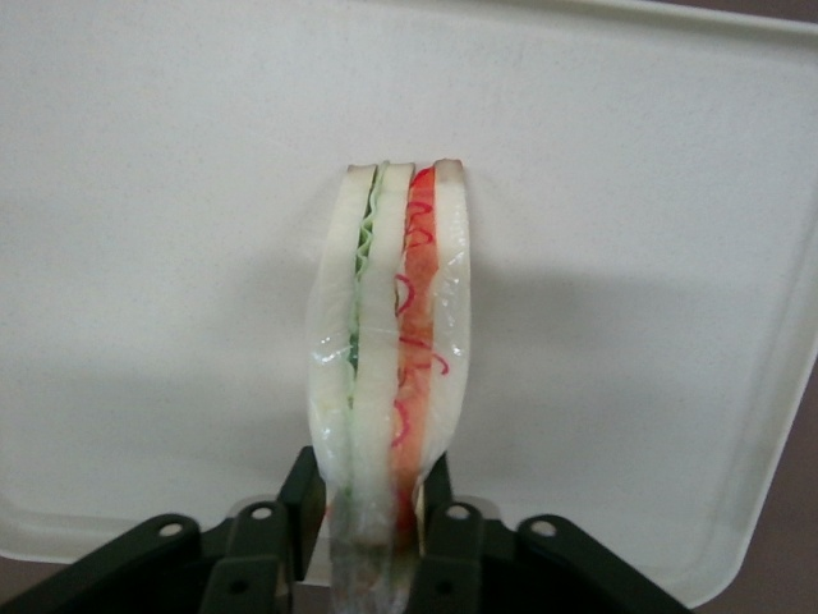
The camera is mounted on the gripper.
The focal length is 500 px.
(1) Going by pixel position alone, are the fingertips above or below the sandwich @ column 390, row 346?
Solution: below
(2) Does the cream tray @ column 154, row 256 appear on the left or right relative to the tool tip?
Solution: left
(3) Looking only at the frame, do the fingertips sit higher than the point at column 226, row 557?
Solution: yes
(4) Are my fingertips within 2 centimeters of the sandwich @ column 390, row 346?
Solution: no
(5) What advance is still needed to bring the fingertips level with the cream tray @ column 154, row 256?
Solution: about 5.7 centimeters
